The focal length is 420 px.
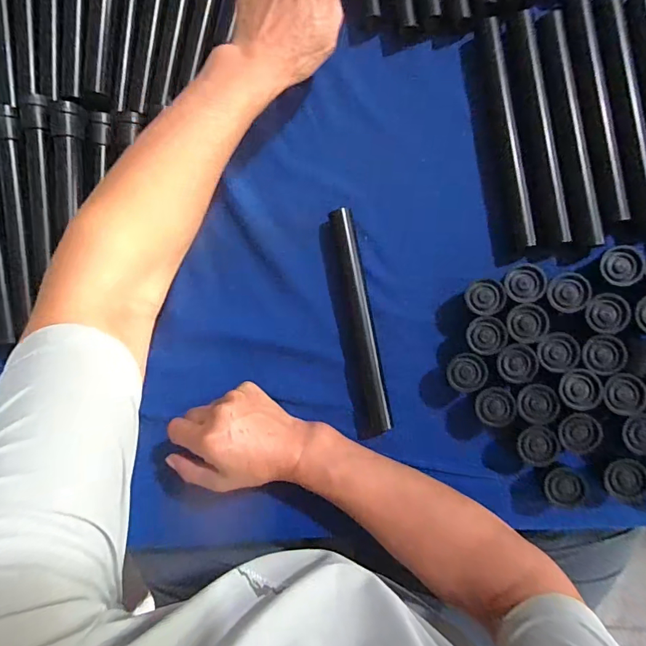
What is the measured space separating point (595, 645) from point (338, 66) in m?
0.535

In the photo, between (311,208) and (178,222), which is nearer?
(178,222)

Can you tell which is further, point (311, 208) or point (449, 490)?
point (311, 208)

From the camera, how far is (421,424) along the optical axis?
0.414 m

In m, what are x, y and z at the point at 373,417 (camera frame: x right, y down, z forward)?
(0.050, 0.094, 0.418)

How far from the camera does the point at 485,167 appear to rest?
1.370ft

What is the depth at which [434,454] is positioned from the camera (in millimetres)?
408

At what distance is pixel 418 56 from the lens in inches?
16.88

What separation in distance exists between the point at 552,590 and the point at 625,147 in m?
0.379

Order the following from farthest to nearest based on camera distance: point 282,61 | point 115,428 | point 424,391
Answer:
point 424,391
point 282,61
point 115,428

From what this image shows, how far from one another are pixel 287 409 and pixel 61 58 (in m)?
0.446

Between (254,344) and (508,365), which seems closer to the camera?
(508,365)

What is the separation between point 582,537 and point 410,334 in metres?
0.323

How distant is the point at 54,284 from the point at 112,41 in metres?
0.341

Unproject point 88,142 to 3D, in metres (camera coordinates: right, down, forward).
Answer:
(-0.249, -0.191, 0.448)

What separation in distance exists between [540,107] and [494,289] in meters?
0.176

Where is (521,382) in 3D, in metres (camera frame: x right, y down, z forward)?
(0.178, 0.054, 0.380)

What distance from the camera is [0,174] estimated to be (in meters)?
0.446

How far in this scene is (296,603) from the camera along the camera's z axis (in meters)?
0.276

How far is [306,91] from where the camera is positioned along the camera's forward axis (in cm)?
45.1

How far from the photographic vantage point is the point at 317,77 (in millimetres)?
448

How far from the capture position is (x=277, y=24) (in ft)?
1.176

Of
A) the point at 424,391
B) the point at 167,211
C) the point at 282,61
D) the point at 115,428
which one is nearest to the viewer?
the point at 115,428
